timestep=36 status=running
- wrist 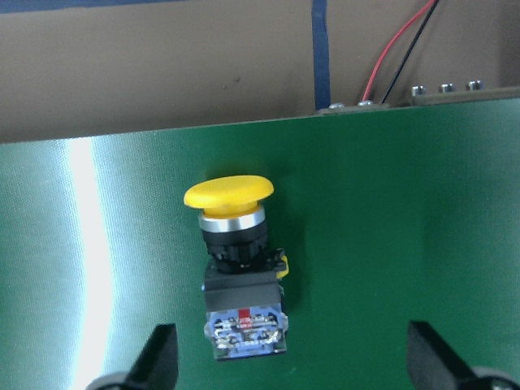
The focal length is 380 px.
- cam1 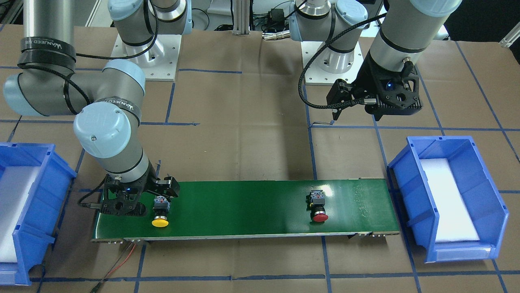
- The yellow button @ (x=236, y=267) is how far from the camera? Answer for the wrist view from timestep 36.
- Estimated at 16.6 cm.
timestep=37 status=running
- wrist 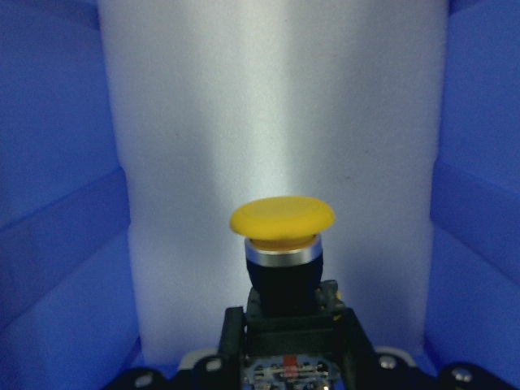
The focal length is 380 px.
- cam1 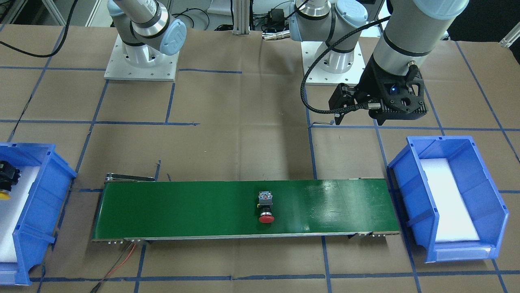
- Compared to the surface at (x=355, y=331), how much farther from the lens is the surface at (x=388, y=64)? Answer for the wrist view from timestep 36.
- That's about 5.0 cm.
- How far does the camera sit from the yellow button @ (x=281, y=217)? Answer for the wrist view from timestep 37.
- About 14.8 cm.
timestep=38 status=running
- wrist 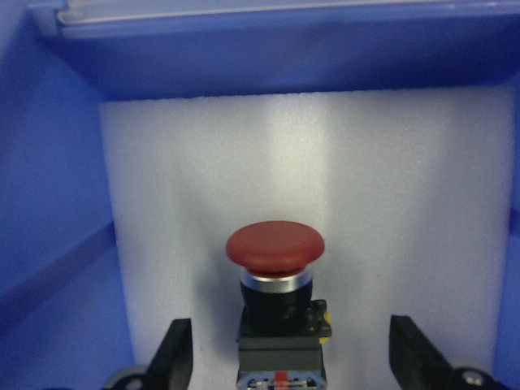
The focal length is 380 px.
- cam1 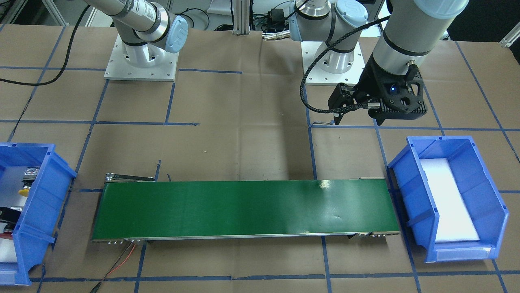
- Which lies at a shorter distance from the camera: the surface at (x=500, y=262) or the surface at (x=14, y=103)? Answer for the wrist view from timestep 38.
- Looks like the surface at (x=14, y=103).
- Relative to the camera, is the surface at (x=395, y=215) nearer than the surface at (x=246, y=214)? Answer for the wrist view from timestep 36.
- no
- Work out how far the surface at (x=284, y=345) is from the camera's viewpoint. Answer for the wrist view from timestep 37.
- Somewhere near 14.1 cm.
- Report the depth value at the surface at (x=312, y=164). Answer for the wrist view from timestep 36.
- Depth: 18.6 cm.
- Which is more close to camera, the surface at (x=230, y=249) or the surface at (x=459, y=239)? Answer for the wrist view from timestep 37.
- The surface at (x=459, y=239) is nearer the lens.
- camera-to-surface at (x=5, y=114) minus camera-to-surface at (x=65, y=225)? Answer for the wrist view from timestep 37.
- Just about -3.7 cm.
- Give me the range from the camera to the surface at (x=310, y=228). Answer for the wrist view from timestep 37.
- It's 14.6 cm away.
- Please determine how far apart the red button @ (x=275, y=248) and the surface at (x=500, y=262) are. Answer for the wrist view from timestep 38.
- About 10.8 cm.
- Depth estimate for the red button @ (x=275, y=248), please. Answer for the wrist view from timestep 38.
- About 14.6 cm.
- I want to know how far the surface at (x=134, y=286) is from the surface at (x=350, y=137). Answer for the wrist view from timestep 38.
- Roughly 12.4 cm in a straight line.
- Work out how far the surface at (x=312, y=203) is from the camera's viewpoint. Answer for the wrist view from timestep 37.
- Roughly 15.8 cm.
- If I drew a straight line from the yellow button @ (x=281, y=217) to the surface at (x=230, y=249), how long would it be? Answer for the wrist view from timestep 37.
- 9.8 cm
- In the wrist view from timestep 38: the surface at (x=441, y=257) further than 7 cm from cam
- yes
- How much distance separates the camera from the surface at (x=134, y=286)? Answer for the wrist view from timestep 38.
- Its depth is about 18.3 cm.
